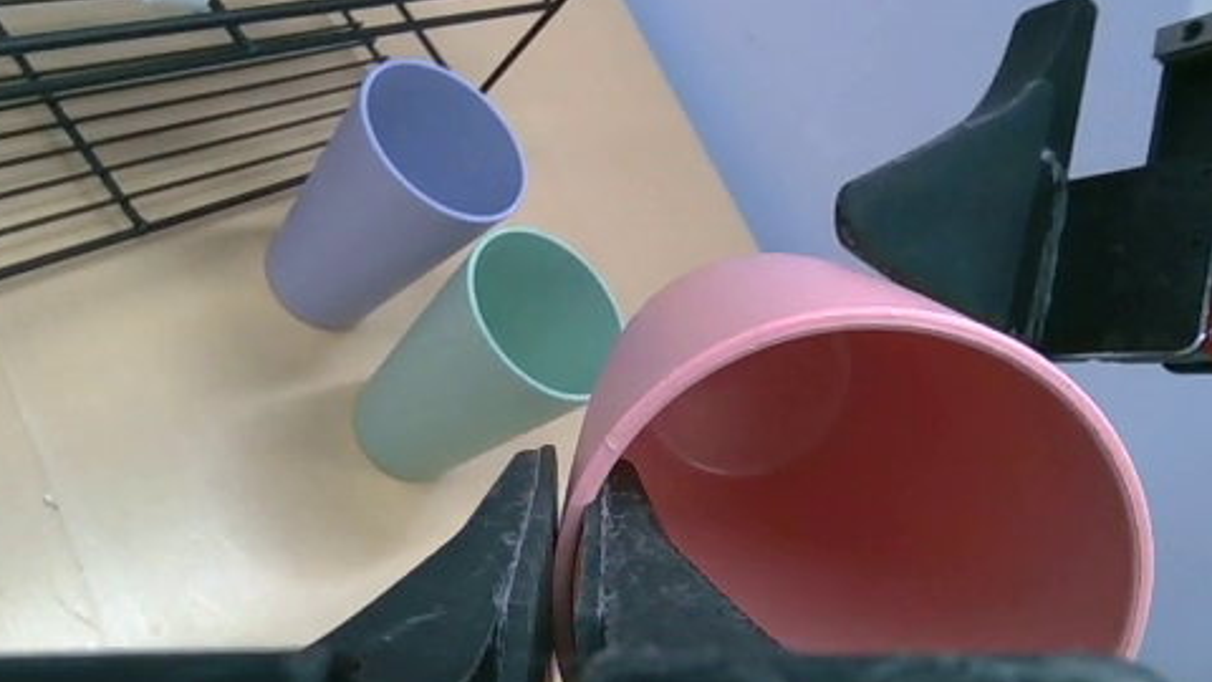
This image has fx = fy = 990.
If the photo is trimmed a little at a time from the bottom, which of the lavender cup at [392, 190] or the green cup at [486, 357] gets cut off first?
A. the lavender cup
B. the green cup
B
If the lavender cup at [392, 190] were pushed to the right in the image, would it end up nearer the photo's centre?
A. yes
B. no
A
